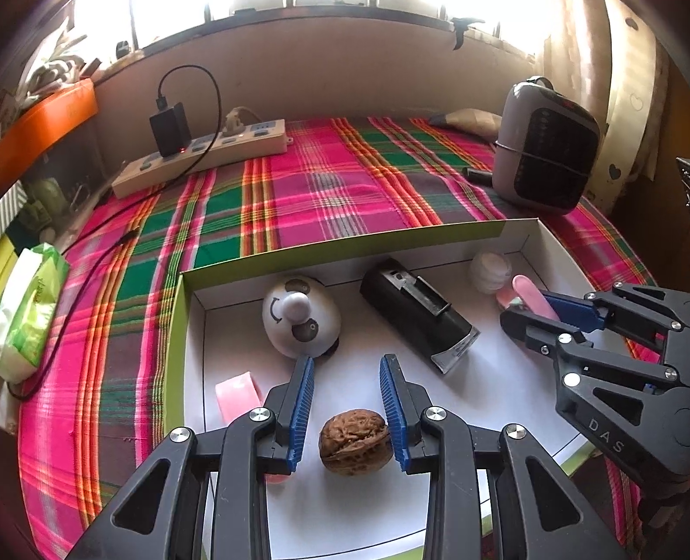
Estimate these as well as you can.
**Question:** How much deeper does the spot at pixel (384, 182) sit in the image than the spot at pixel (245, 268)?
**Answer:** roughly 11.2 centimetres

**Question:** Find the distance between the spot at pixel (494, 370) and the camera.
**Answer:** roughly 12.6 centimetres

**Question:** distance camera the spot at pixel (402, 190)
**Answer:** roughly 23.9 centimetres

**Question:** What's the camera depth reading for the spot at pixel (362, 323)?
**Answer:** roughly 14.6 centimetres

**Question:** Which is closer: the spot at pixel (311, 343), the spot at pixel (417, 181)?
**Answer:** the spot at pixel (311, 343)

